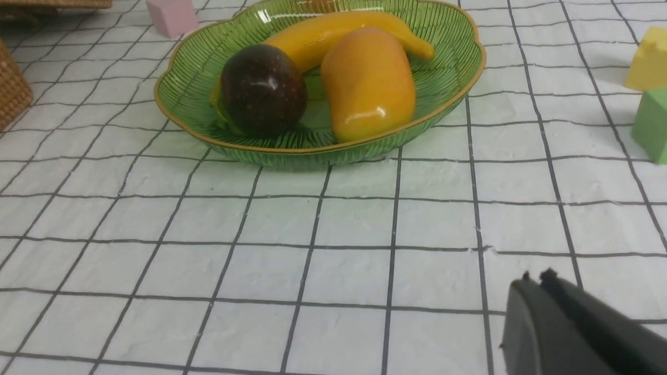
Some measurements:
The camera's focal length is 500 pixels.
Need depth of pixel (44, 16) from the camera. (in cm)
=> 63
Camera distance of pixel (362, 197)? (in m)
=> 0.32
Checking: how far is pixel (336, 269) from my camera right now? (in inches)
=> 11
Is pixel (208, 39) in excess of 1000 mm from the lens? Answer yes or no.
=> No
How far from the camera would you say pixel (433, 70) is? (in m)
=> 0.42
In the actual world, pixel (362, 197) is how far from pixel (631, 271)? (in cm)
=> 15
